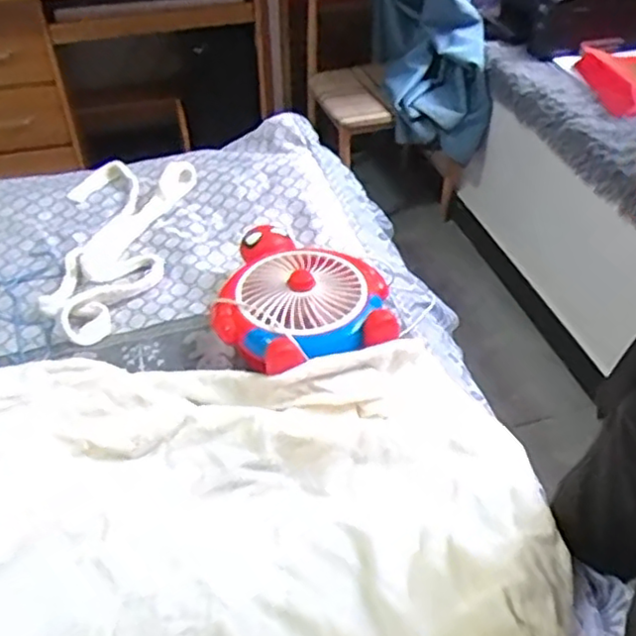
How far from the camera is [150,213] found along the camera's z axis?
1290 millimetres

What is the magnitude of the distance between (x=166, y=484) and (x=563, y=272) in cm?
146.9

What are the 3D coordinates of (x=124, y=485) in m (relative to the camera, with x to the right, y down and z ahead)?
(-0.234, 0.202, 0.819)

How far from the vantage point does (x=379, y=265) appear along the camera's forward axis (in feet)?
3.94

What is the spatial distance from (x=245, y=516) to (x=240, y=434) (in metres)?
0.10

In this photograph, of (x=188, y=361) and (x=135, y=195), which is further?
(x=135, y=195)

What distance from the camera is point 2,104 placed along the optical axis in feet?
6.09

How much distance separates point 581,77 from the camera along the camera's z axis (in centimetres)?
162.0

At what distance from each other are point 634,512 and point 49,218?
1.09m

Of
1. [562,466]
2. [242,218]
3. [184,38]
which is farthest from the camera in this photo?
[184,38]

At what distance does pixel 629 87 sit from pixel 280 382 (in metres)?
1.20

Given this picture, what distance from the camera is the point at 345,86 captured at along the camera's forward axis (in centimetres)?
199.8

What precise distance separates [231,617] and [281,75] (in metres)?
1.87

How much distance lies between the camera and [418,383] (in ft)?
3.21

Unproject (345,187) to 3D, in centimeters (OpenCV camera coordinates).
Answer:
(5.6, -26.6, 138.4)

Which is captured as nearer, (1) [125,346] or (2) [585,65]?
(1) [125,346]

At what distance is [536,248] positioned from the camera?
6.484 ft

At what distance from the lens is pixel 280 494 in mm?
836

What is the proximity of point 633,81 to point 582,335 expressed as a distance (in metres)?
0.70

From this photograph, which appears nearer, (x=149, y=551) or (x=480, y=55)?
(x=149, y=551)

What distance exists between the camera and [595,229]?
1.87m

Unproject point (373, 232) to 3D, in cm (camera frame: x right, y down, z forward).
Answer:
(10.7, -16.4, 129.7)

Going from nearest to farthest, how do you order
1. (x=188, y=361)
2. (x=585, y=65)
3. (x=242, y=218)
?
(x=188, y=361)
(x=242, y=218)
(x=585, y=65)
